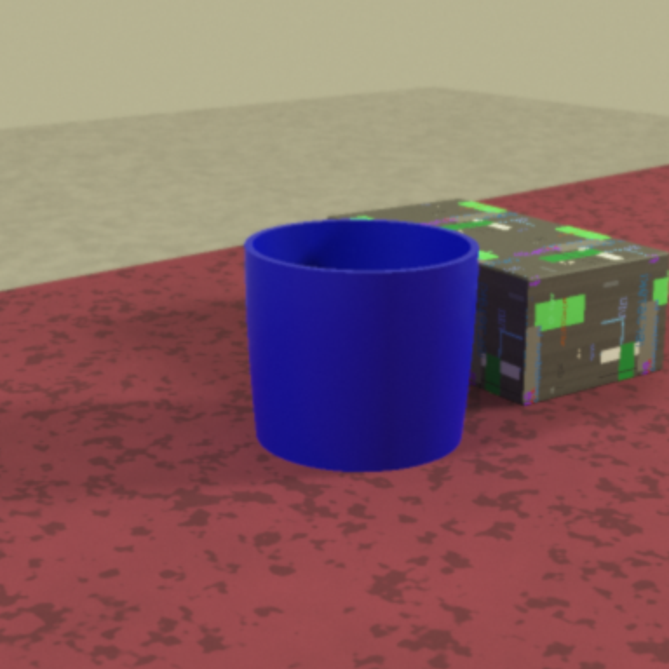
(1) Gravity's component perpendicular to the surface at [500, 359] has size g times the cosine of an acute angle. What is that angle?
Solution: 90 deg
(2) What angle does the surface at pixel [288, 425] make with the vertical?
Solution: 5 deg
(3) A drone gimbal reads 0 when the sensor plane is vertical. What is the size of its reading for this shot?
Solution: 17 deg
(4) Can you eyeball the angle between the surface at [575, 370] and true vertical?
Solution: 0 deg
